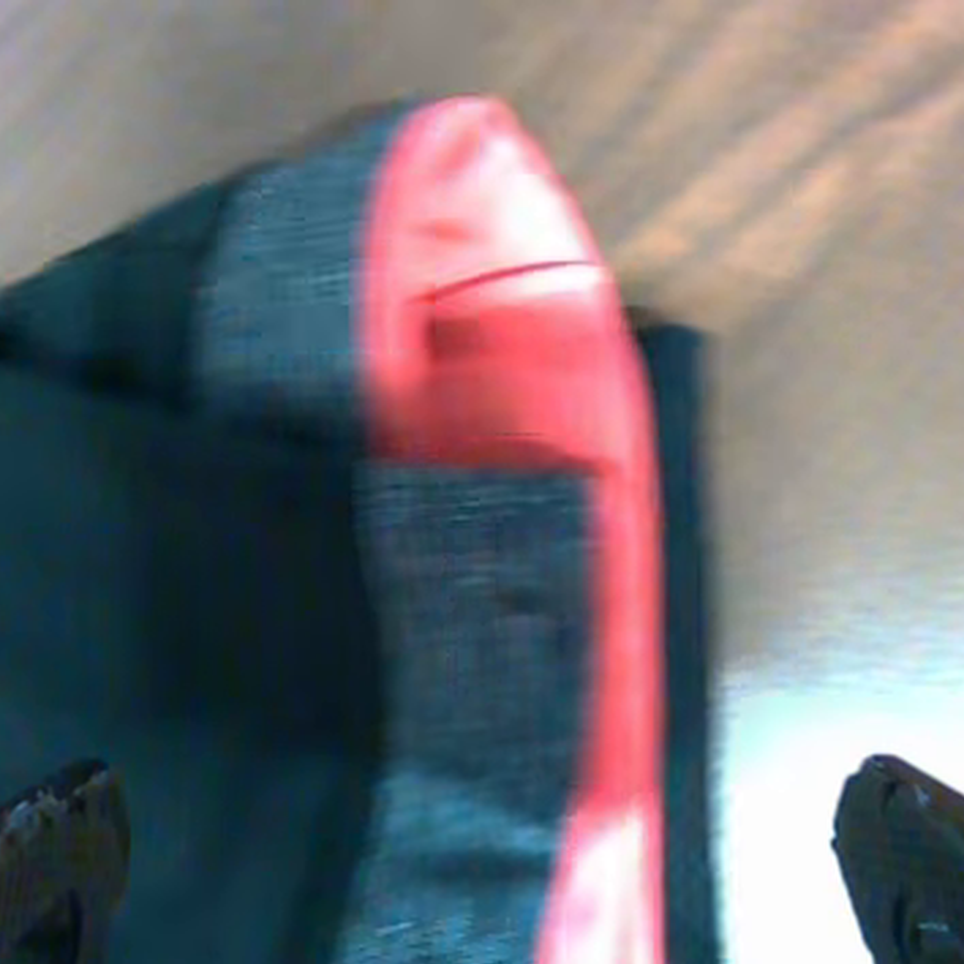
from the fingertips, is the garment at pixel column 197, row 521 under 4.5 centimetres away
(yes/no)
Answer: no
